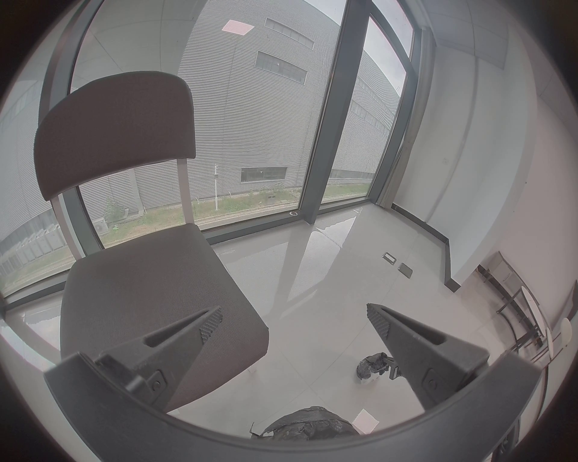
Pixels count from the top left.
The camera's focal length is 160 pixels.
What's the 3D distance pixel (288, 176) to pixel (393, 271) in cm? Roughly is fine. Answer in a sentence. Pixel (393, 271) lies at a distance from pixel (288, 176) of about 108 cm.
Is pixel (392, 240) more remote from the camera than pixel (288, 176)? yes
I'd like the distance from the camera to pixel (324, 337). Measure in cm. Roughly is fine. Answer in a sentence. In this image, the depth of pixel (324, 337) is roughly 60 cm.
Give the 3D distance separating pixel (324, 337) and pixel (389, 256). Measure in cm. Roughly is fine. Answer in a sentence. Pixel (389, 256) lies at a distance from pixel (324, 337) of about 95 cm.
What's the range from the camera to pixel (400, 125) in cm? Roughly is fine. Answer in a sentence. The depth at pixel (400, 125) is 156 cm.
